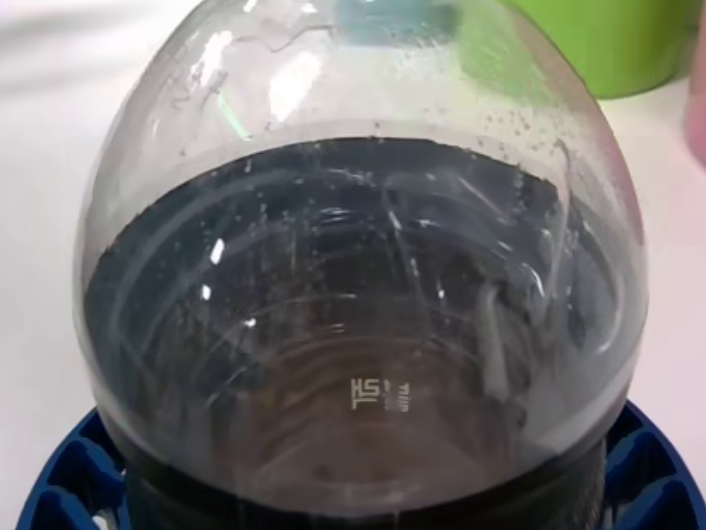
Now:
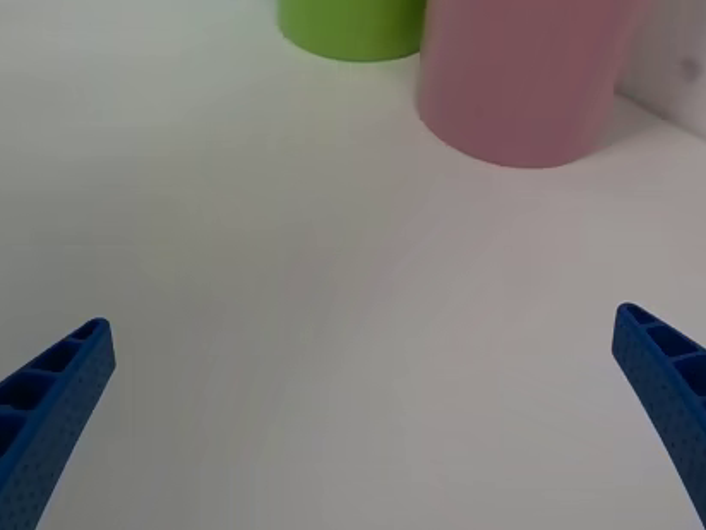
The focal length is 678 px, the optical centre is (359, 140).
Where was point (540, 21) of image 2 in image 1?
out of view
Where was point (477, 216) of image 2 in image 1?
out of view
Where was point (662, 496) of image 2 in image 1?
out of view
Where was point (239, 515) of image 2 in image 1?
out of view
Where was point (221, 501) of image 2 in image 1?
out of view
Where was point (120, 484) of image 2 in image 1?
out of view
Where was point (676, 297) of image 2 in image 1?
out of view
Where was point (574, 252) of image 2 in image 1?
out of view
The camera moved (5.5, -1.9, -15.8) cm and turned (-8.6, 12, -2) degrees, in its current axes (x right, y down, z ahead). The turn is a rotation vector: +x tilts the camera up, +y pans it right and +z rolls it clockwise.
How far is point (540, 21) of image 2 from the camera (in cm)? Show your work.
Same point in image 1: out of view, so can't triangulate
Depth ~ 42.2 cm
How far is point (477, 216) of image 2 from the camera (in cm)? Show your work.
Same point in image 1: out of view, so can't triangulate
Depth ~ 45.0 cm
